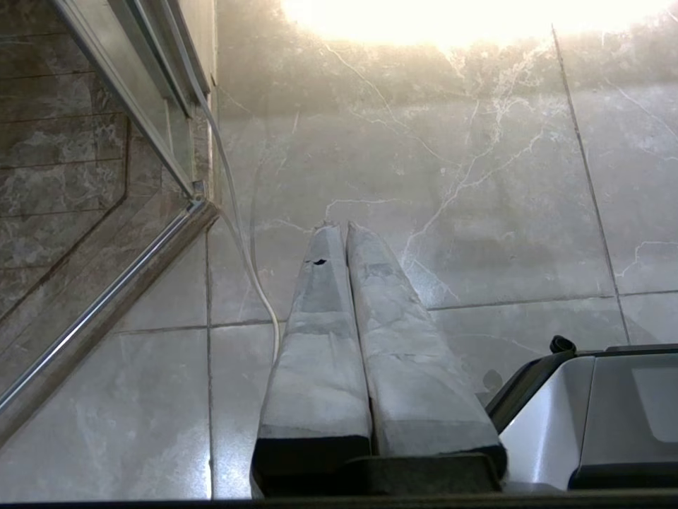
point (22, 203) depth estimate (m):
0.626
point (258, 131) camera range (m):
0.710
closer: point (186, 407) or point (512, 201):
point (186, 407)
